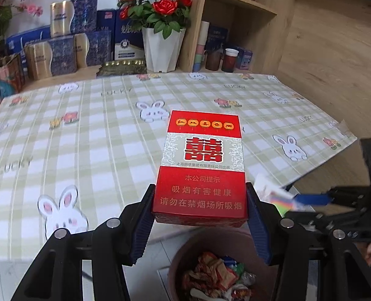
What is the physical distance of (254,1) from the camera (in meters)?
0.578

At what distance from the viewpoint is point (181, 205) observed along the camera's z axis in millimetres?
106

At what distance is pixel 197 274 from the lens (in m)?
0.364

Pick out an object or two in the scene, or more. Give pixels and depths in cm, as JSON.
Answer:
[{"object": "red cigarette pack", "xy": [200, 171], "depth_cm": 11.8}, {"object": "bin", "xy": [176, 277], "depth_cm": 32.1}]

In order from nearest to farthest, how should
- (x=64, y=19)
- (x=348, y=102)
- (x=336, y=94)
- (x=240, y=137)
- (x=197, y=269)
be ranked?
(x=240, y=137), (x=197, y=269), (x=64, y=19), (x=348, y=102), (x=336, y=94)

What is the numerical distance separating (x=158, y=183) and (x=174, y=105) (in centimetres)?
38.1

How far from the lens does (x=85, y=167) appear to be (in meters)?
0.286

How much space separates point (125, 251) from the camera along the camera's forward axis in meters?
0.067

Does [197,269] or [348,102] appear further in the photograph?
[348,102]

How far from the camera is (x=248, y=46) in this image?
0.892m

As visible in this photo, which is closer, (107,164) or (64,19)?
(107,164)

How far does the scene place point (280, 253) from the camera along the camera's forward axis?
6.1cm

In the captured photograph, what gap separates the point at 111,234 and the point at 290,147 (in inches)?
17.18

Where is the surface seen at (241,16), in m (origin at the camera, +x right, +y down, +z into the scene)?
(0.314, -0.783, 0.859)

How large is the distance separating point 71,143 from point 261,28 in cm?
98.5

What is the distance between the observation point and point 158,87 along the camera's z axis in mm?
549

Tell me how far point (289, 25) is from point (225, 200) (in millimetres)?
1041

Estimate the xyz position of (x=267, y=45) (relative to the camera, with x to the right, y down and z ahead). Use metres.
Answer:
(0.410, -0.532, 0.783)
